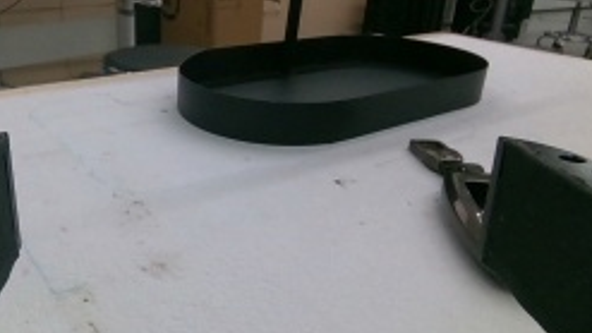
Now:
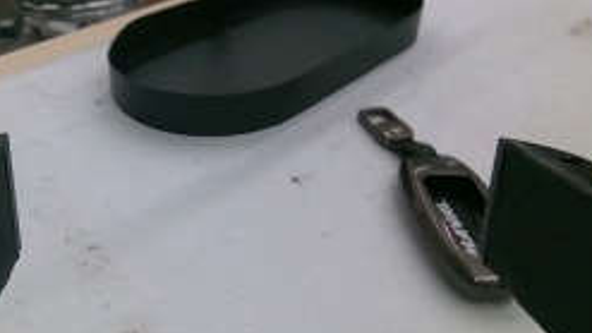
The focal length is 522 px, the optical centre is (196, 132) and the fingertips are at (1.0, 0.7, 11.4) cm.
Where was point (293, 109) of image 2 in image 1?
[347, 132]
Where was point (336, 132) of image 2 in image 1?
[386, 155]
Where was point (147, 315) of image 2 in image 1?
[177, 253]
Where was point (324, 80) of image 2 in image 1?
[381, 114]
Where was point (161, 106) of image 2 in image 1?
[220, 111]
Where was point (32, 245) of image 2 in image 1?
[85, 194]
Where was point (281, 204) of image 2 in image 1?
[322, 197]
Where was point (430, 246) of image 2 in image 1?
[470, 244]
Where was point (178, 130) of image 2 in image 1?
[233, 135]
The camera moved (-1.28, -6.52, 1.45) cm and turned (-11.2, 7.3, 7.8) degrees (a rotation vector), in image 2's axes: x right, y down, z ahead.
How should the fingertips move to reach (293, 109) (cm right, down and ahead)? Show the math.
Same point in image 1: (347, 132)
Lens distortion: small
Corrected for the turn = (347, 132) rotated by (11.2, -7.3, -7.8) degrees = (271, 14)
Shift in y = 14 - 109 = -95 px
Pixels from centre = 14 - 132 = -118 px
Depth = (focal length * move down - pixels from centre * move ahead) / shift = (522 * (-6.52) - (-118) * 1.45) / (-95) = (-3403.44 - (-171.1)) / (-95) = -3232.34 / (-95) = 34.0 cm
Right of the camera = (x - centre x) * depth / focal length = (293 - 196) * 34.0 / 522 = 6.3 cm
Down from the camera = (y - centre y) * depth / focal length = (109 - 132) * 34.0 / 522 = -1.5 cm
From the fingertips = (right, down, depth) - fingertips = (6.3, -1.5, 34.0) - (1.0, 0.7, 11.4) = (5.3, -2.2, 22.6) cm
Between the fingers? no
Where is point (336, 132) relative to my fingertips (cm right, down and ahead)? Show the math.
Same point in image 1: (386, 155)
Lens distortion: small
Corrected for the turn = (386, 155) rotated by (11.2, -7.3, -7.8) degrees = (310, 32)
Shift in y = 32 - 132 = -100 px
Pixels from centre = 32 - 132 = -100 px
Depth = (focal length * move down - pixels from centre * move ahead) / shift = (522 * (-6.52) - (-100) * 1.45) / (-100) = (-3403.44 - (-145)) / (-100) = -3258.44 / (-100) = 32.6 cm
Right of the camera = (x - centre x) * depth / focal length = (336 - 196) * 32.6 / 522 = 8.7 cm
Down from the camera = (y - centre y) * depth / focal length = (132 - 132) * 32.6 / 522 = 0.0 cm
From the fingertips = (right, down, depth) - fingertips = (8.7, 0.0, 32.6) - (1.0, 0.7, 11.4) = (7.7, -0.7, 21.2) cm
Between the fingers? no
